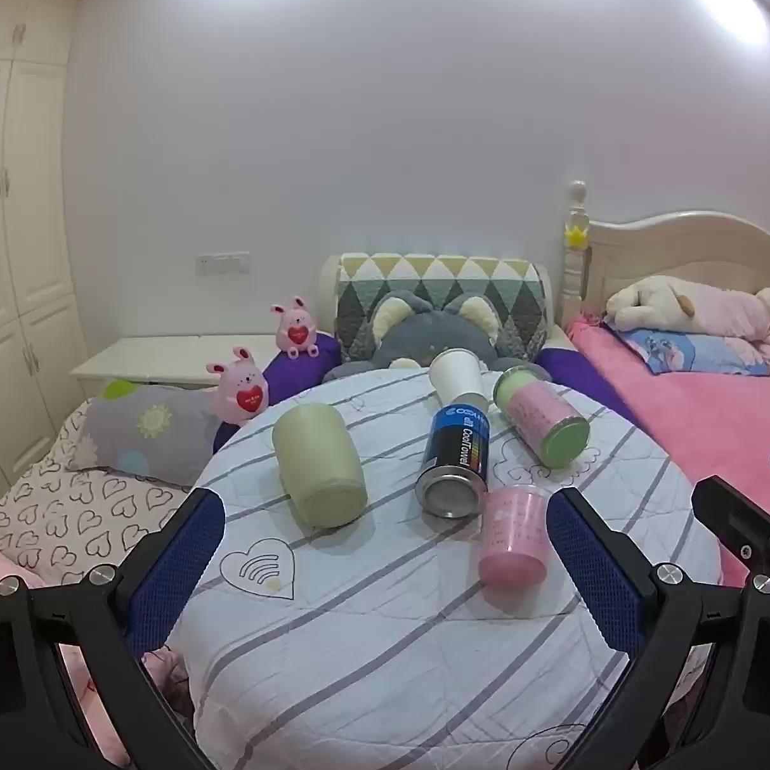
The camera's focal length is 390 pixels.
(1) Would a ruler show the pale green cup at (x=315, y=452) as wider than 5 centimetres?
A) No
B) Yes
Solution: B
(2) So which is further, the pink cup at (x=516, y=543) or the pale green cup at (x=315, y=452)?
A) the pink cup
B) the pale green cup
Solution: B
(3) Range to the white paper cup at (x=456, y=377)?
A) 140.6 centimetres
B) 82.8 centimetres
C) 48.7 centimetres
D) 28.7 centimetres
Solution: C
